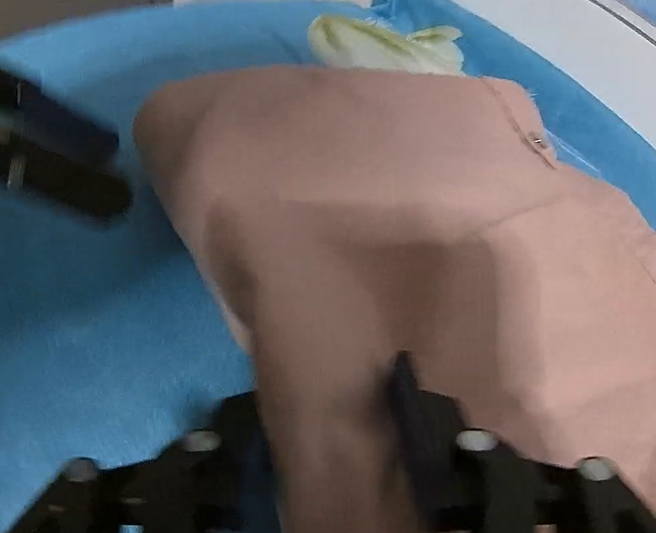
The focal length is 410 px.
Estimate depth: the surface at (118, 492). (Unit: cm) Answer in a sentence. Its depth is about 6.3 cm.
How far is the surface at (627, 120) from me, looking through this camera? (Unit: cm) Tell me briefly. Roughly 33.2 cm from the viewpoint.
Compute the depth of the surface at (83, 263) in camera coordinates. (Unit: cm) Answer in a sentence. It's roughly 17.0 cm from the lens.
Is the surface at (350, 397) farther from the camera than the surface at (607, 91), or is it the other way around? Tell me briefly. Looks like the surface at (607, 91).
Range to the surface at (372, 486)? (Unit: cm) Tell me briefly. Approximately 9.1 cm.
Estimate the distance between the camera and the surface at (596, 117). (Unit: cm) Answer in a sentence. I'd estimate 36.2 cm.
